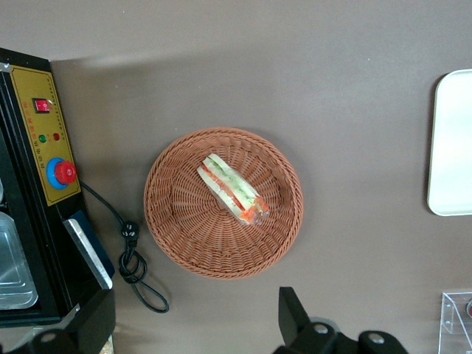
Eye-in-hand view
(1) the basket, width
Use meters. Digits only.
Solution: 0.293
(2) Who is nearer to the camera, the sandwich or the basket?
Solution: sandwich
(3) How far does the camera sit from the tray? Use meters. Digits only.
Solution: 0.514
